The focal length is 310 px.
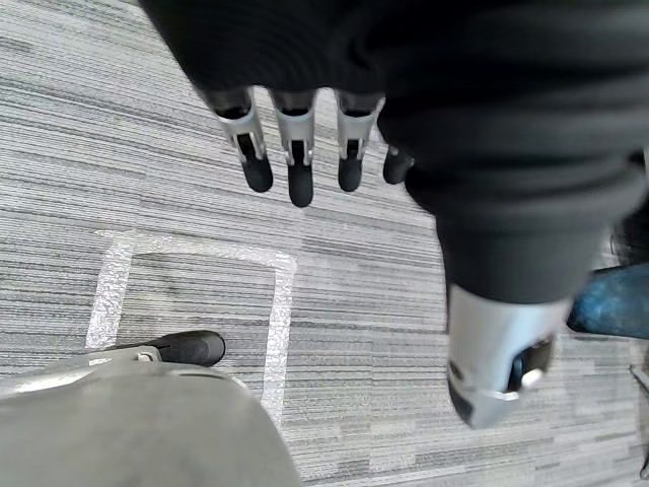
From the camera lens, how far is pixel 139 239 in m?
0.50

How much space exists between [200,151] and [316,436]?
0.57 meters

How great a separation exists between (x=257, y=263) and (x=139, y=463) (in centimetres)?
43.3

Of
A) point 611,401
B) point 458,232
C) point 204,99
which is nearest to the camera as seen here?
point 458,232

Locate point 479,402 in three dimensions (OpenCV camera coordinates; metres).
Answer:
(0.036, 0.038, 0.077)

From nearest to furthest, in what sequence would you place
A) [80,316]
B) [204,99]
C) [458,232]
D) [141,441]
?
[458,232]
[204,99]
[141,441]
[80,316]

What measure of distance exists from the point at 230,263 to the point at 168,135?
0.25m

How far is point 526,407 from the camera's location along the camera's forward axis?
2.596 ft

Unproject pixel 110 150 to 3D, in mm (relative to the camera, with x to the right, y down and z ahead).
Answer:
(-369, -165, 502)

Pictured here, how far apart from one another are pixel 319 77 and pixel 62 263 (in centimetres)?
56.7

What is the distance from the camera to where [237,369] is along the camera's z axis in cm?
52.9

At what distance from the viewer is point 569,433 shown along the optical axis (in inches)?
33.21

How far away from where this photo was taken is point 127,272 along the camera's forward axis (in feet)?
1.60

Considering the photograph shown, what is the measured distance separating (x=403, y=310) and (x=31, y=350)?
637mm

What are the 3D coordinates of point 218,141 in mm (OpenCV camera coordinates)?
(-217, -206, 573)

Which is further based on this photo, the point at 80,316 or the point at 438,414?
the point at 438,414

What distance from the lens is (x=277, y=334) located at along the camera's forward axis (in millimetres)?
565

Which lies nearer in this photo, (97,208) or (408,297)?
(97,208)

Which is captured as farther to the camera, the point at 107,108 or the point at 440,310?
the point at 440,310

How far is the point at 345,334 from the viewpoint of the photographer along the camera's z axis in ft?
2.03

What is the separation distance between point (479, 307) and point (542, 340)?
0.01 m

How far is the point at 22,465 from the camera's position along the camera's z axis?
0.426ft

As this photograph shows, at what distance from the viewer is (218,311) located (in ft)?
1.74
